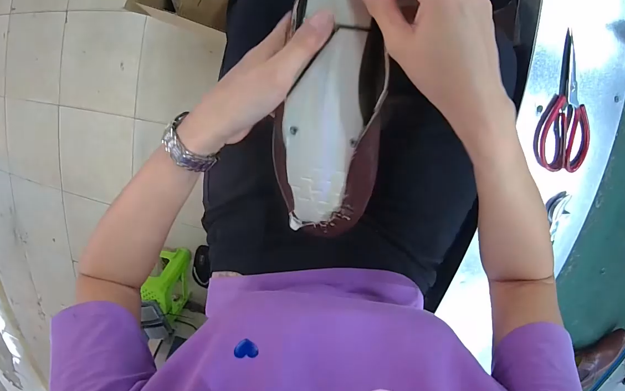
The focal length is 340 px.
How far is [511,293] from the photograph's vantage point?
266 mm

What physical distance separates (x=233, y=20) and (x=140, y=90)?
2.979 ft

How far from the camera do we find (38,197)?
1.233 m

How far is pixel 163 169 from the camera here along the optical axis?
0.259 m

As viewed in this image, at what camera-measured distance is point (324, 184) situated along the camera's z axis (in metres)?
0.280

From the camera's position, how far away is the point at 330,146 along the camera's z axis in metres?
0.262

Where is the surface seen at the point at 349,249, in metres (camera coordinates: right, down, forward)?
(0.048, 0.069, 0.434)

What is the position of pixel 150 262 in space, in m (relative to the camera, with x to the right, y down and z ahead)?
(-0.159, 0.068, 0.304)

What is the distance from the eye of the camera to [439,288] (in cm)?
49.2

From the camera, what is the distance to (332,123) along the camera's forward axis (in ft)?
0.838

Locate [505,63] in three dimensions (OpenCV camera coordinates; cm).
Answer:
(25.4, -16.7, 36.7)

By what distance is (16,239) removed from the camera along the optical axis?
4.431ft

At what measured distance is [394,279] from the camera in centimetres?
40.6
